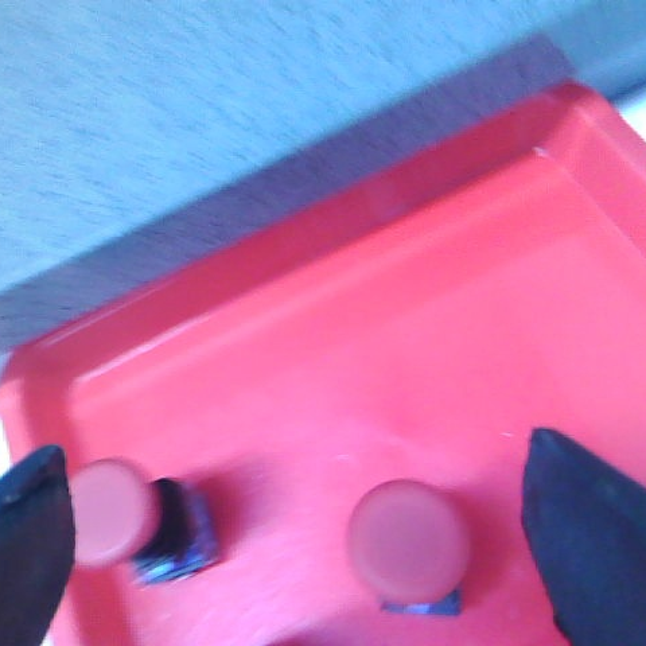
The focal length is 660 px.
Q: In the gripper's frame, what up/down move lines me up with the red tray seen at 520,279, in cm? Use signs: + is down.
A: 2.8
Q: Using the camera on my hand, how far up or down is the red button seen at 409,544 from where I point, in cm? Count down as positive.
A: 7.1
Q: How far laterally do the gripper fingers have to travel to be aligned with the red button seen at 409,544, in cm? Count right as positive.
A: 3.4
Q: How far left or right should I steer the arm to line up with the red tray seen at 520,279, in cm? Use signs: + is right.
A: 10.6
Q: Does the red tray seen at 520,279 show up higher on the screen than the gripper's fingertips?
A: yes
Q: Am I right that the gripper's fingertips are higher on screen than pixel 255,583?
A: yes
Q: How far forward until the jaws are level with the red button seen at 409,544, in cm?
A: 7.1
